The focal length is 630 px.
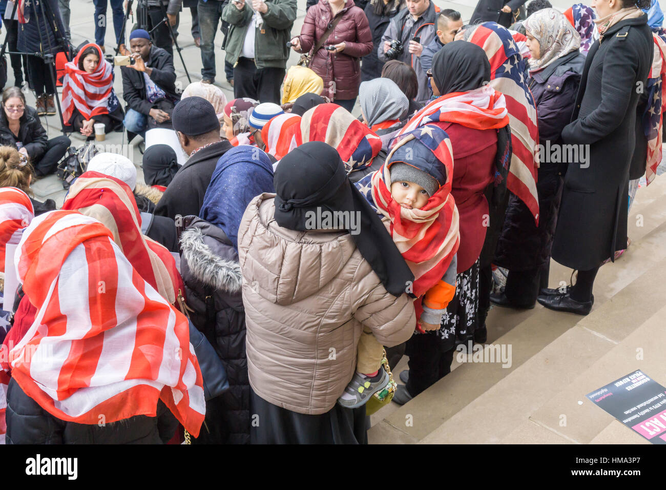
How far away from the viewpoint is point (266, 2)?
6113 mm

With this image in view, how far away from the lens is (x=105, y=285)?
2016 mm

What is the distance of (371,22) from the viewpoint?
22.3 ft

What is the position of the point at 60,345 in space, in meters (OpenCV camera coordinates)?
(-0.88, 0.33, 2.04)

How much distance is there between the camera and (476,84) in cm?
297

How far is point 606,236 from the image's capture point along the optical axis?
12.3 ft

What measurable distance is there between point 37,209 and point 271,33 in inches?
145

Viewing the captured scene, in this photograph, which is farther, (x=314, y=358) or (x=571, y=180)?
(x=571, y=180)

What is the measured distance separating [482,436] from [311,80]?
2.99m

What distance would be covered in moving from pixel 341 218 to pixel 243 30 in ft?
15.6

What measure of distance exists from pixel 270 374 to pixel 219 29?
30.1 ft

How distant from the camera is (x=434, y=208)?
2.46 meters

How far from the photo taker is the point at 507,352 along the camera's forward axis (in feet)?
12.5

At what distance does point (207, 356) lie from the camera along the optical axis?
101 inches

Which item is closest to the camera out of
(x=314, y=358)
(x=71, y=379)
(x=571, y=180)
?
(x=71, y=379)

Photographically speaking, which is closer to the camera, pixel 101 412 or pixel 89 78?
pixel 101 412

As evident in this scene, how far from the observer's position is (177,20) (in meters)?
9.23

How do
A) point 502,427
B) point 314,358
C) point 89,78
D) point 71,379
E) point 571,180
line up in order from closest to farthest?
1. point 71,379
2. point 314,358
3. point 502,427
4. point 571,180
5. point 89,78

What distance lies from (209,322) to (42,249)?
0.86 meters

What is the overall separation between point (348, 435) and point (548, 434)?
0.85m

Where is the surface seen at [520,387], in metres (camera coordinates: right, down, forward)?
(1.00, 0.76, 3.34)

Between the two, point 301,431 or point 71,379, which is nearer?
point 71,379

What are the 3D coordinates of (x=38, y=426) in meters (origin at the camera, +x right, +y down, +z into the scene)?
(-0.96, 0.59, 2.05)
